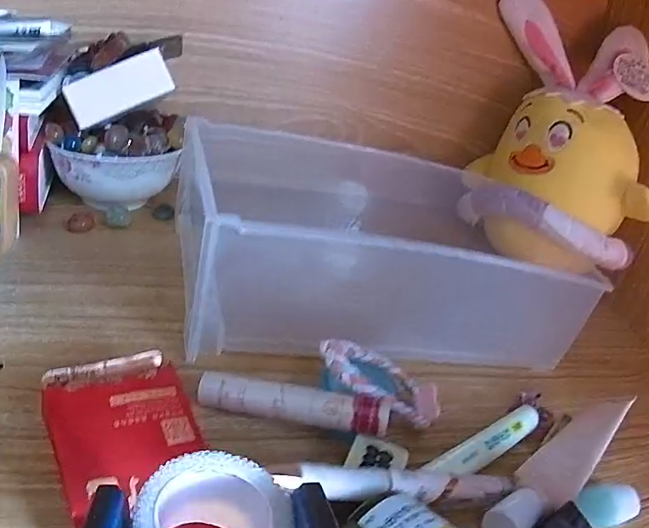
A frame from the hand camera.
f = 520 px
Relative to the point at (230, 319), the point at (230, 212) is further back by 13.6 centimetres.
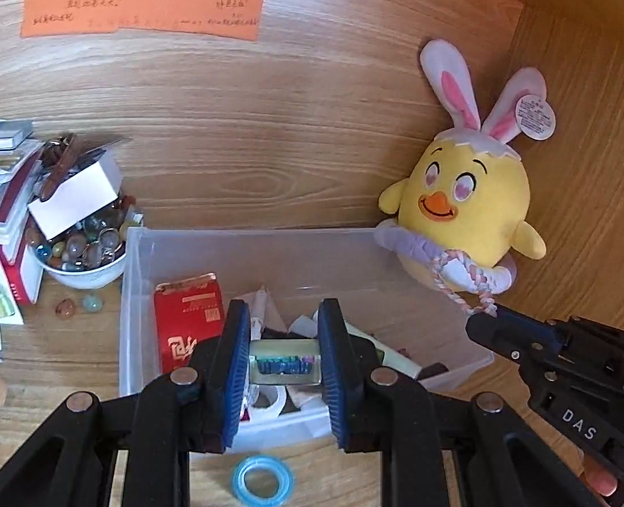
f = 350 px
Relative to the point at (52, 266), the point at (407, 9) is further back by 5.7 centimetres.
